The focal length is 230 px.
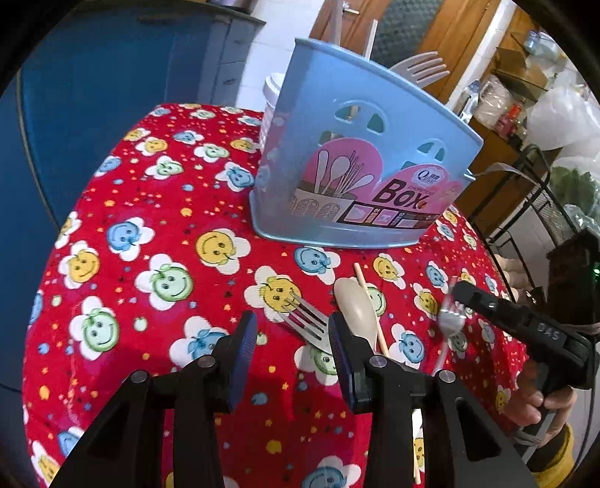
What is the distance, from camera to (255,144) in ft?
0.883

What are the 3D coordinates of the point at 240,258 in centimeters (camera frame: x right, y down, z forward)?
(-4.2, 1.0, 16.1)

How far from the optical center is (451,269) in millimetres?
245

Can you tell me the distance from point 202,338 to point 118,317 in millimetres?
56

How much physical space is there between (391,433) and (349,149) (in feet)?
0.437

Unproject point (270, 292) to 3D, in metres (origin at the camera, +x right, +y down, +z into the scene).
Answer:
(-0.020, 0.032, 0.152)

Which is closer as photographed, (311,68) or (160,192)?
(311,68)

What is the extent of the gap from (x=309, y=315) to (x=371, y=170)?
10.3 cm

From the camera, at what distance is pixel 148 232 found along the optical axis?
0.147m

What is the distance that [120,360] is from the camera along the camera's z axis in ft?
0.294

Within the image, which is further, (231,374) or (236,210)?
(236,210)

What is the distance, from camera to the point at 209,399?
5.9cm

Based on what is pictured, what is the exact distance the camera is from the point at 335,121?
111 mm

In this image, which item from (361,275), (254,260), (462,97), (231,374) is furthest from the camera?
(462,97)

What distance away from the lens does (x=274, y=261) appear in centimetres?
16.9

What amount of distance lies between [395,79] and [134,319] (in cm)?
19.7

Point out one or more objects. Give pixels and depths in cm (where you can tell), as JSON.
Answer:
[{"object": "blue cabinet", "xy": [111, 93]}, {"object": "metal fork", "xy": [307, 319], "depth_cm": 14.8}, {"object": "blue utensil box", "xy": [360, 161], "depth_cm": 13.2}, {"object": "red smiley tablecloth", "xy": [149, 263], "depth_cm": 13.4}, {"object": "wooden chopstick", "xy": [370, 308], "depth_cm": 16.2}, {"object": "pale plastic fork", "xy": [424, 66]}]

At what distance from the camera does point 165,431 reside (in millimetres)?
75
